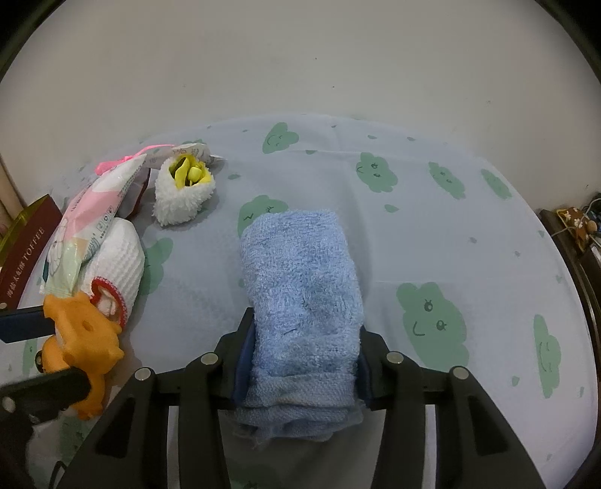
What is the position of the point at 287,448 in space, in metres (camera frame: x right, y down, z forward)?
(-0.006, 0.092, 0.081)

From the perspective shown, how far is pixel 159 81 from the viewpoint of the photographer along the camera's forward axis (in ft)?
0.784

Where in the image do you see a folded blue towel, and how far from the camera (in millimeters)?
(301, 286), 102 millimeters

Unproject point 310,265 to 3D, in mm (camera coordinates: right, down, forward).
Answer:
(5, 5, 106)

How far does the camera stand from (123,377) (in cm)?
9.6

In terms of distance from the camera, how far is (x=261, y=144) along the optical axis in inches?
10.15

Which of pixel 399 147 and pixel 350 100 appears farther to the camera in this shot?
pixel 350 100

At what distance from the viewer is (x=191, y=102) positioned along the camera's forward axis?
277mm

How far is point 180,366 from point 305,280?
0.086 metres

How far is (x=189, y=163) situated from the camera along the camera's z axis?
0.560 feet

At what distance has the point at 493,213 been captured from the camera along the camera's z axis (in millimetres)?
181

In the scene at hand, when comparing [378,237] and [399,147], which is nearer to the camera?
[378,237]

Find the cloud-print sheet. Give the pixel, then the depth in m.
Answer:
(432, 226), 0.168 m

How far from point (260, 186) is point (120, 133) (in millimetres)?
366

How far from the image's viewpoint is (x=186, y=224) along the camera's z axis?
0.578 feet

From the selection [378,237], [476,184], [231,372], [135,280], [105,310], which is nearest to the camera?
[231,372]

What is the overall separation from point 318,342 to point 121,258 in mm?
131

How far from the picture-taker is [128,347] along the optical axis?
0.109 metres

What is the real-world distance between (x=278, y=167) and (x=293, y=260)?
0.146 m
